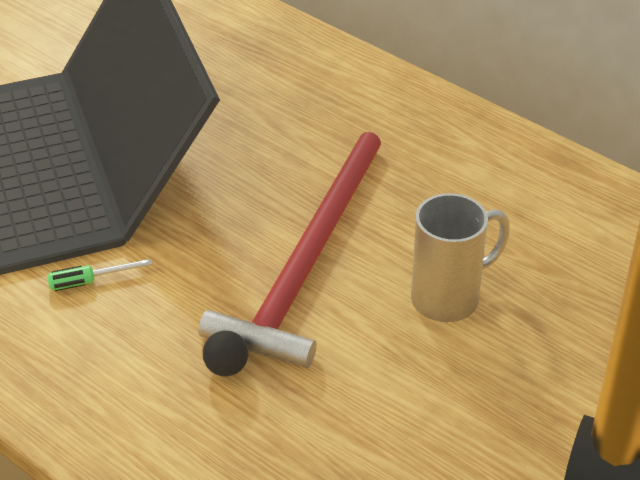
1. Estimate the true distance between the laptop at (98,135) and the hammer at (298,270). Roughly is fine. Reply in plain English.
It comes to 30 centimeters.
2. Distance of the hammer at (298,270) from the lens? Roughly is fine. Reply in plain English.
The hammer at (298,270) sits about 135 centimeters away.
3. distance from camera to the laptop at (98,135)? Roughly is fine. Reply in plain English.
Its depth is about 150 centimeters.
4. Give me the range from the camera to the ball at (225,353). Roughly is fine. Reply in plain English.
The camera is 125 centimeters from the ball at (225,353).
5. Tell me the distance from the viewpoint to the mug at (450,261). Roughly is fine. Reply in plain English.
127 centimeters from the camera.
6. So how far away from us is the point at (566,274) in this picture? Roughly is fine. Reply in plain English.
I'd estimate 138 centimeters.
7. What's the depth of the point at (365,310) in this frame? Roughly is fine. Reply in plain English.
134 centimeters.
8. How far is it from the point at (365,310) over to the mug at (450,261)? Roughly is fine. Reply in plain English.
Estimated: 11 centimeters.
